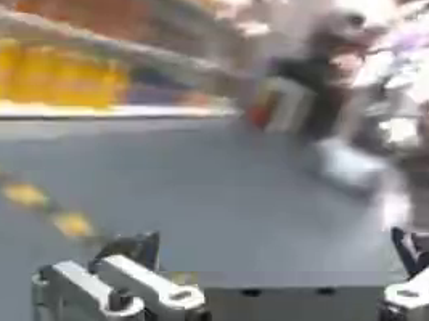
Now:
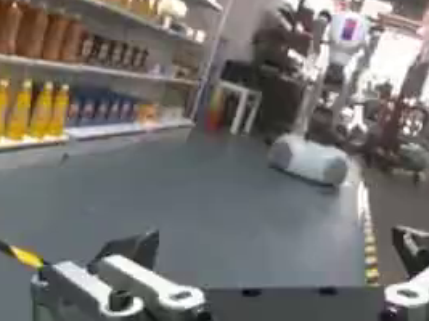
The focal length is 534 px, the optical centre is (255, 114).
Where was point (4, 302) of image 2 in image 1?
[46, 263]
